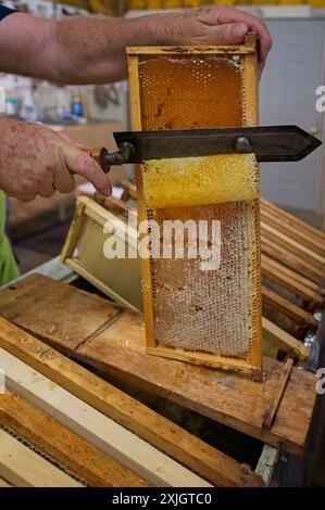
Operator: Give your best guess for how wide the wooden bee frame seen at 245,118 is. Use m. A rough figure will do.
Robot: 0.16 m
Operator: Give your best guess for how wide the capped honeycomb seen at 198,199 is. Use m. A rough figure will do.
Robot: 0.15 m
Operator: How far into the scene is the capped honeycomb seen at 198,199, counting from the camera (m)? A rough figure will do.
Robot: 0.90 m
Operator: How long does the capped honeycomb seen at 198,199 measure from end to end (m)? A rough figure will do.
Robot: 0.40 m
